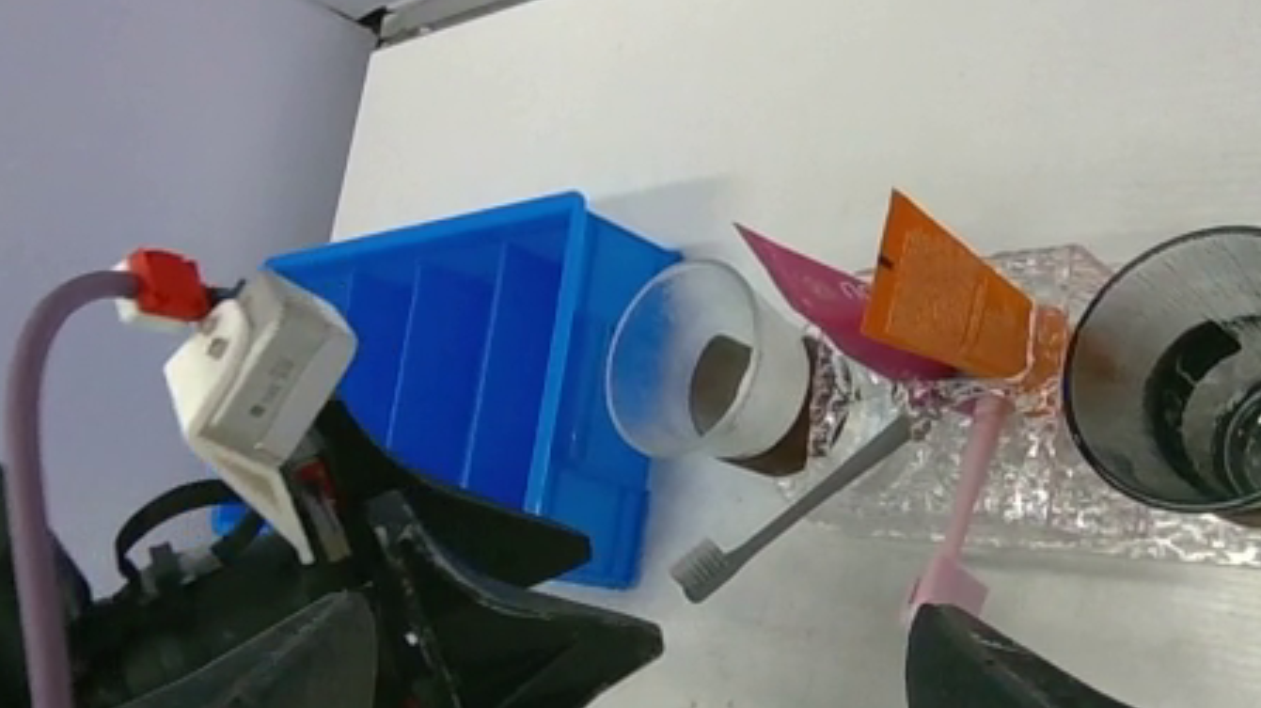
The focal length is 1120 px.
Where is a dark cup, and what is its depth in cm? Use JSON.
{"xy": [1231, 393], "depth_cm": 37.2}
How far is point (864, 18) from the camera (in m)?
0.564
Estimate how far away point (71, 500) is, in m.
0.841
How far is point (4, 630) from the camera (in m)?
0.271
